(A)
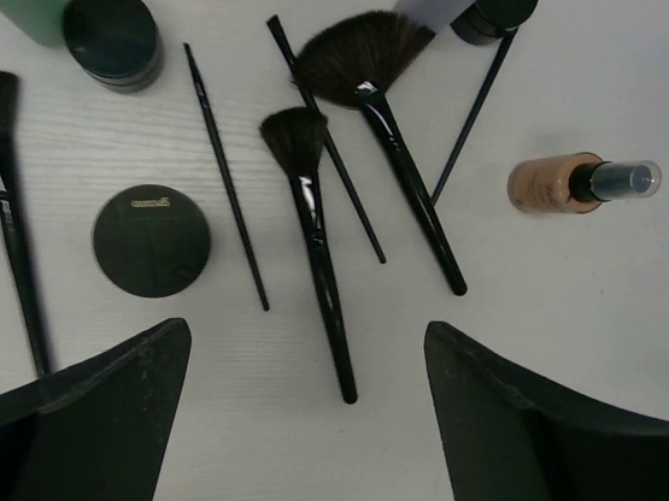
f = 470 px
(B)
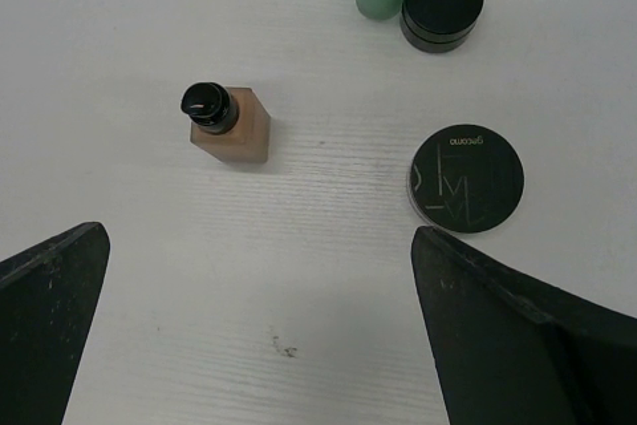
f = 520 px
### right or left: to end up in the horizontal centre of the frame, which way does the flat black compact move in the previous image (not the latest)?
Right.

